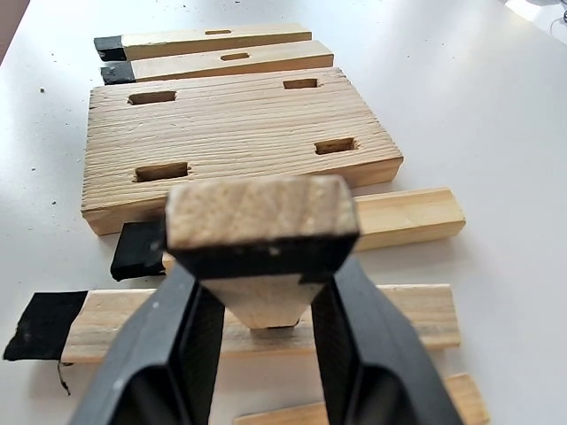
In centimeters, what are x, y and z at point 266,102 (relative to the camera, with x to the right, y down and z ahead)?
(-0.9, -10.8, 23.0)

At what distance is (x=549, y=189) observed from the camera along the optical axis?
223mm

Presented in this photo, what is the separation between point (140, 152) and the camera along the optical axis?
19.2 centimetres

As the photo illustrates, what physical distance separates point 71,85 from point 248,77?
175 millimetres

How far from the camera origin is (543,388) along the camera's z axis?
5.64 inches

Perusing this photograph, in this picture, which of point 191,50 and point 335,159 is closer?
point 335,159

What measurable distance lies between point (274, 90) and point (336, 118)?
62 mm

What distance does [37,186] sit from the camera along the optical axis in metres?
0.20

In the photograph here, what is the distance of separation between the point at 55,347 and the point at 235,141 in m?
0.16

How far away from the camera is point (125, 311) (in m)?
0.14

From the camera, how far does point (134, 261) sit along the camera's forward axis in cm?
15.4

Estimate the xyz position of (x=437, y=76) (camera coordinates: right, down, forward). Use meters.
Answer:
(0.186, -0.175, 0.311)

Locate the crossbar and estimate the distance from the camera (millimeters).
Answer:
(261, 212), 50 millimeters

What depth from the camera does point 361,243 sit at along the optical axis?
17.5 cm

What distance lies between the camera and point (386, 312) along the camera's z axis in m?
0.06

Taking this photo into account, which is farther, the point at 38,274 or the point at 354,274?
the point at 38,274

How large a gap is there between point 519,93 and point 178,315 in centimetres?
41.9

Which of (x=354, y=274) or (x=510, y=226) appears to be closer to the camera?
(x=354, y=274)
